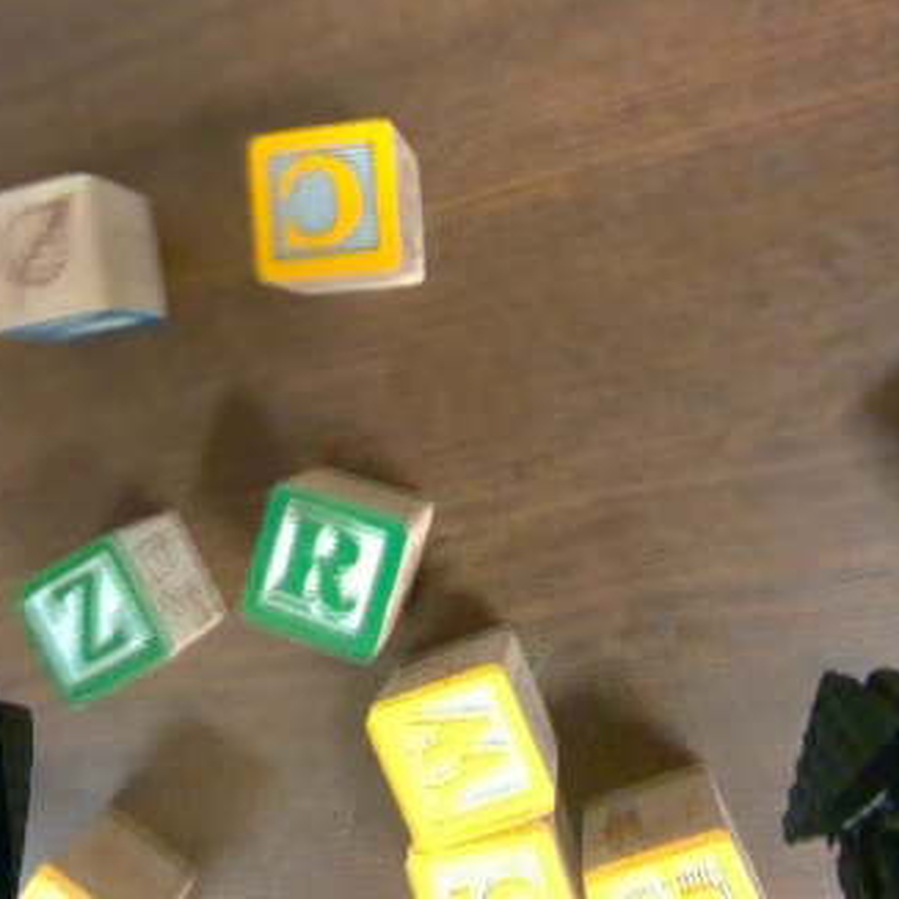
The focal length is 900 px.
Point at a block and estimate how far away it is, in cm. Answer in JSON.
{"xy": [343, 525], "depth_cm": 18.5}
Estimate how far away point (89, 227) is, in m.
0.197
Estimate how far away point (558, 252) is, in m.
0.205
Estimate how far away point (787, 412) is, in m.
0.195
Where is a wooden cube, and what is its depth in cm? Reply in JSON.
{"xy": [461, 732], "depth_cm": 17.9}
